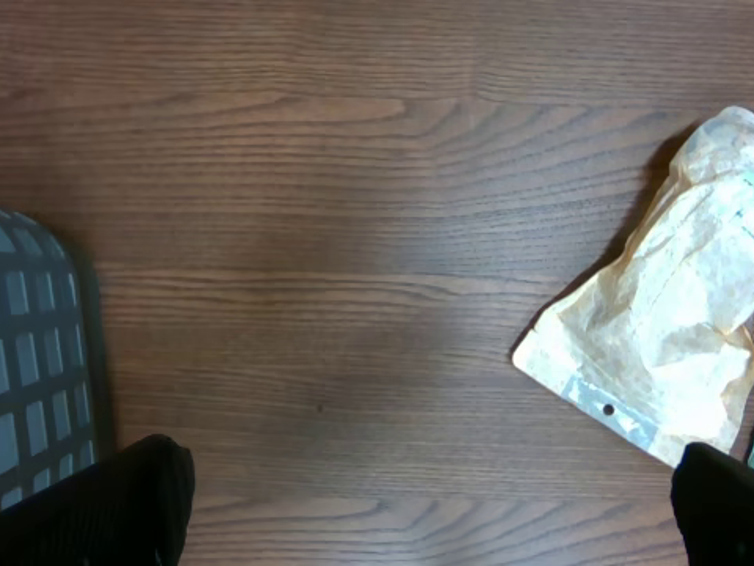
(1) Which direction in the camera image, right or left, would you advise sending the gripper so it ends up farther from the beige pouch?
Solution: Left.
(2) In a selfie-style mirrored version of this photo, is the beige pouch on the left side?
Solution: Yes.
